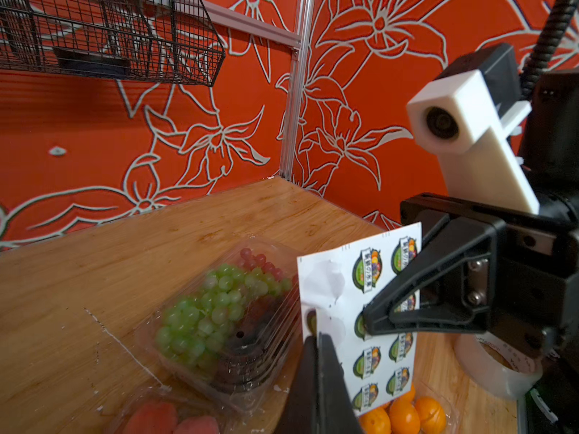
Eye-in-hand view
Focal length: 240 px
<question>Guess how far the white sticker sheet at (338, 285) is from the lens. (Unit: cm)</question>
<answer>Looks like 12.6 cm.</answer>
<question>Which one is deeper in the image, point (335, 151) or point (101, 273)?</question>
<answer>point (335, 151)</answer>
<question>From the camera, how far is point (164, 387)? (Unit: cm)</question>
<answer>About 29.6 cm from the camera.</answer>
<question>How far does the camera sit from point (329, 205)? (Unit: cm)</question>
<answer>Maybe 72.8 cm.</answer>
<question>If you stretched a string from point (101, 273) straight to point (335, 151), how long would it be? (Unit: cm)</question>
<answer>It comes to 63.9 cm.</answer>
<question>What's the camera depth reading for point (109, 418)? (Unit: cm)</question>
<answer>Approximately 27.1 cm.</answer>
